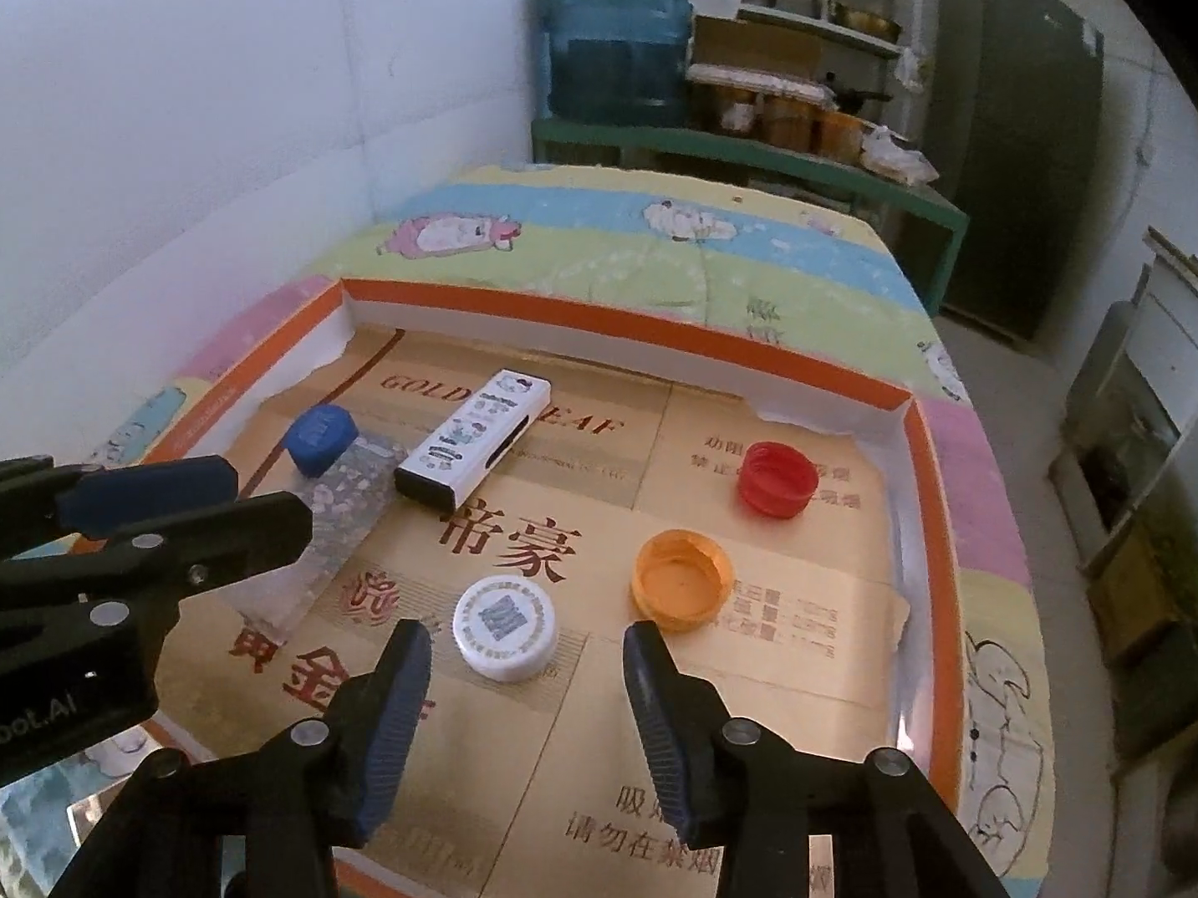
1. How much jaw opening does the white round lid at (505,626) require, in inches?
1.1 in.
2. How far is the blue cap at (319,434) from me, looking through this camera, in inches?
7.4 in.
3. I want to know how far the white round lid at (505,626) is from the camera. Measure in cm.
13.9 cm.
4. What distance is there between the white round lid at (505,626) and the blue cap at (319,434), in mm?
108 mm.
